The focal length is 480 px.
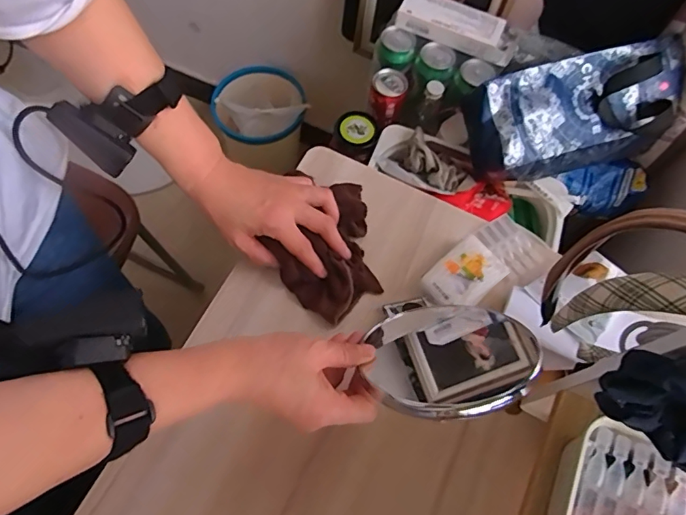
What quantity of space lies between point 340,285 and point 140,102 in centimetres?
23.9

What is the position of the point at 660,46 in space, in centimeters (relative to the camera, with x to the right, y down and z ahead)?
(44.4, -29.6, 67.7)

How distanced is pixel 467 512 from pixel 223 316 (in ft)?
0.956

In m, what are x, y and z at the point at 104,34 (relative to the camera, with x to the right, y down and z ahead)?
(-0.174, -0.162, 0.353)

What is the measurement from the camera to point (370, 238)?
20.57 inches

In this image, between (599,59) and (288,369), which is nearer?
(288,369)

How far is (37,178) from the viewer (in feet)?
1.458

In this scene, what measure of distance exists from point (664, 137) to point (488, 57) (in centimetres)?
30.4

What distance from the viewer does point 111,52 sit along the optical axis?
357mm

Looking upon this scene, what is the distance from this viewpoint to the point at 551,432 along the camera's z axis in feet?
1.239

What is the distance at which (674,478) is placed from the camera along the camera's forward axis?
1.038ft

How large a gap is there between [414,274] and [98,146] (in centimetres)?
32.1

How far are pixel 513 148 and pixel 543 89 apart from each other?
0.093 meters

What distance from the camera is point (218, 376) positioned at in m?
0.326

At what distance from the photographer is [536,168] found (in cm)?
68.9

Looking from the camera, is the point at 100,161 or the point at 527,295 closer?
the point at 100,161

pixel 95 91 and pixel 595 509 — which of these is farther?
pixel 95 91

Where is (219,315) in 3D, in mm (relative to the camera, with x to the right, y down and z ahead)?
(-124, 58, 488)

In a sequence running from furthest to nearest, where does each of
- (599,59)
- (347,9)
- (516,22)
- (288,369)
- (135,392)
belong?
(347,9)
(516,22)
(599,59)
(288,369)
(135,392)

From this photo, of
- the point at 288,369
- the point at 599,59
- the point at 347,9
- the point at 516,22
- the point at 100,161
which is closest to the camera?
the point at 288,369

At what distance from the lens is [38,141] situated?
1.418ft

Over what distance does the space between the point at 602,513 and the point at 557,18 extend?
71.8cm

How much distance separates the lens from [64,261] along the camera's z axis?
1.684 ft
